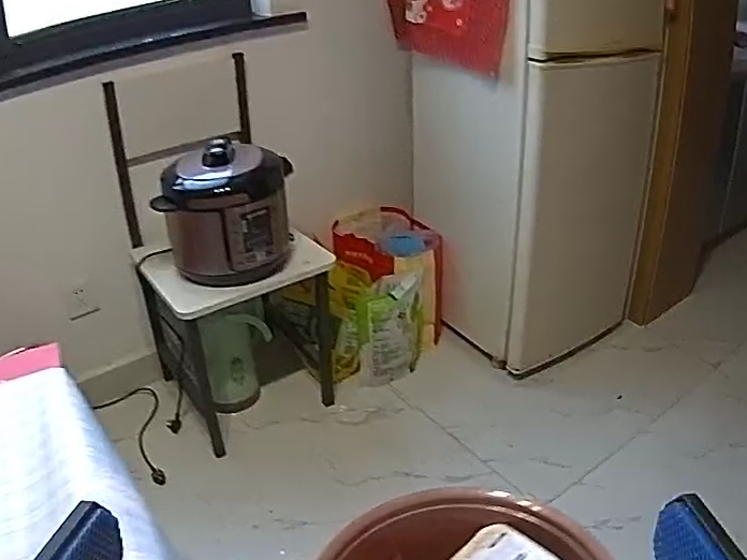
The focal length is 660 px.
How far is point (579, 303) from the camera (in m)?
1.742
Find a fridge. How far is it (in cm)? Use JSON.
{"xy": [532, 163], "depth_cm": 141.1}
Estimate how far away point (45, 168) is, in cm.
135.3
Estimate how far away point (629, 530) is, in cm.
130.9
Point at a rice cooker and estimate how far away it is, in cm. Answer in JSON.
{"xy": [222, 192], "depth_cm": 125.2}
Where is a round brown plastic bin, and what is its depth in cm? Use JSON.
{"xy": [425, 527], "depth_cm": 55.3}
